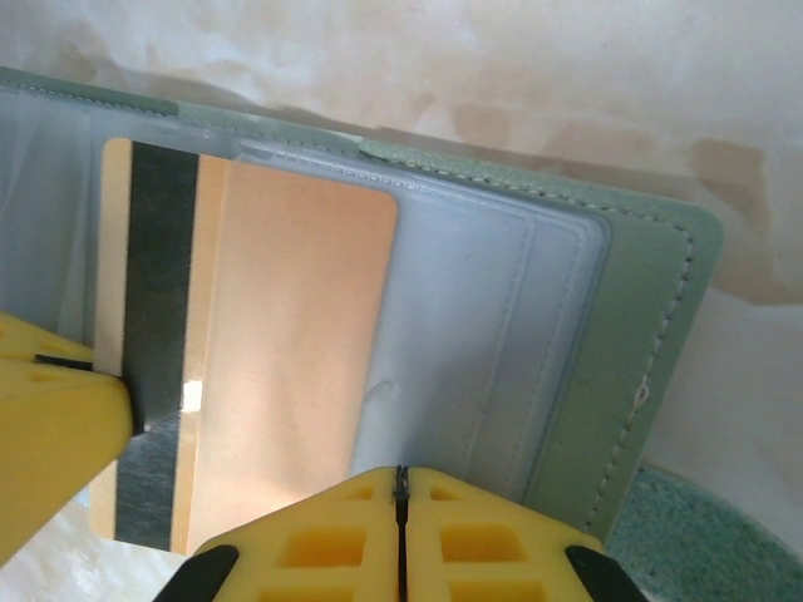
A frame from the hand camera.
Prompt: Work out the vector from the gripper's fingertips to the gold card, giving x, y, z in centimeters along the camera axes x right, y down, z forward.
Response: (-2.2, -2.7, -0.1)

